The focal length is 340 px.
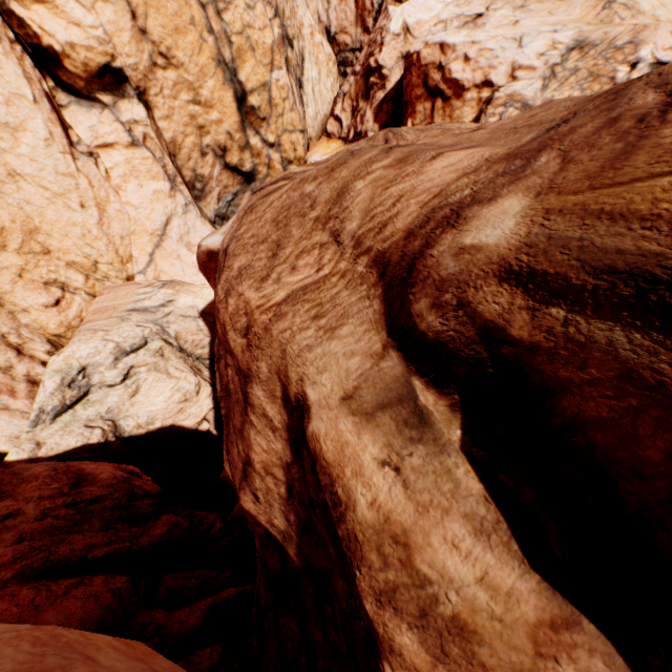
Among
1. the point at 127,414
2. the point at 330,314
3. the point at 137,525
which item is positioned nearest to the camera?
the point at 330,314

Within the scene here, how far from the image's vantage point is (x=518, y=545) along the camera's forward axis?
3057 mm

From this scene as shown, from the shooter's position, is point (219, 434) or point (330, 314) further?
point (219, 434)

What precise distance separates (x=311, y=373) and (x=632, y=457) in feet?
10.8

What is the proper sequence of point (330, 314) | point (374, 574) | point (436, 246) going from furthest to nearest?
point (330, 314) → point (436, 246) → point (374, 574)

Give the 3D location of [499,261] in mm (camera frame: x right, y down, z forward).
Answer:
(1559, -707, 3209)

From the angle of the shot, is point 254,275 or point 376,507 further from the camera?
point 254,275

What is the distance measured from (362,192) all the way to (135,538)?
10.9 m

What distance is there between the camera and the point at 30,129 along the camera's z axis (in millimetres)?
15133

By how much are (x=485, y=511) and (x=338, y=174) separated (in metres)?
5.29

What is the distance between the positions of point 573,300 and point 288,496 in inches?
199

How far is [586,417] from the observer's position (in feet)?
8.38

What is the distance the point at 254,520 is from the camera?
7082 mm

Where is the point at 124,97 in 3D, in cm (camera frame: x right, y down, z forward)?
(-1176, -1327, 1867)

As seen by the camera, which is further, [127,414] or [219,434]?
[219,434]

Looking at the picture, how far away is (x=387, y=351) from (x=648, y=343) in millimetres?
2477

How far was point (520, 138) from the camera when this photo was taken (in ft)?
16.7

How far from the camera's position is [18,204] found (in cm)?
1458

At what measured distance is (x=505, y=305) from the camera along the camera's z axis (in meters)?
3.06

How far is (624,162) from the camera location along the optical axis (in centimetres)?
321

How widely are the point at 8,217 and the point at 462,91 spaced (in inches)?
979

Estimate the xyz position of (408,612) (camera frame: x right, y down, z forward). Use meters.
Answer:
(0.69, 2.60, 3.16)

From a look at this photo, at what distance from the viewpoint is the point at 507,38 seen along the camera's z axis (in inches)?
766
